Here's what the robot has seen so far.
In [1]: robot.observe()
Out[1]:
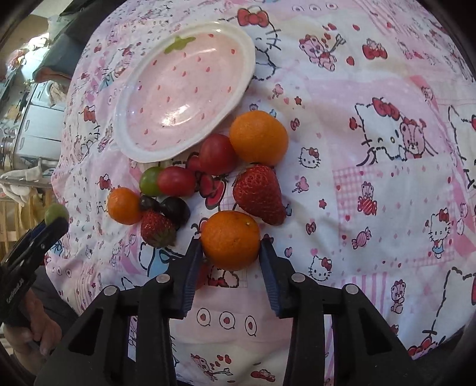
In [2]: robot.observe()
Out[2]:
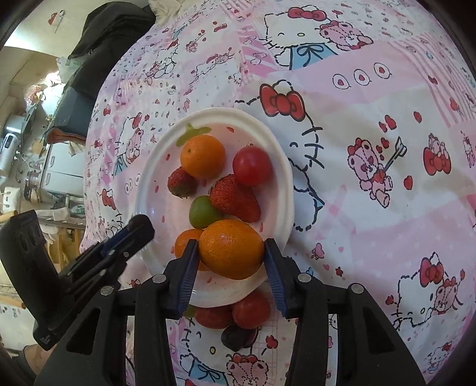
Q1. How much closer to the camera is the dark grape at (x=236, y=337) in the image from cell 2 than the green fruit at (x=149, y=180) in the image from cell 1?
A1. 2 inches

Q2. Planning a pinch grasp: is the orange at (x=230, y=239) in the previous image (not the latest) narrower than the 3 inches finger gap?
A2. yes

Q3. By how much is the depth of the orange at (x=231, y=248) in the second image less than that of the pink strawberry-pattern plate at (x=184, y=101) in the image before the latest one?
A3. 3 inches

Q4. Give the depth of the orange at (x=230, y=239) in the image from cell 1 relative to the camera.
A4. 4 inches

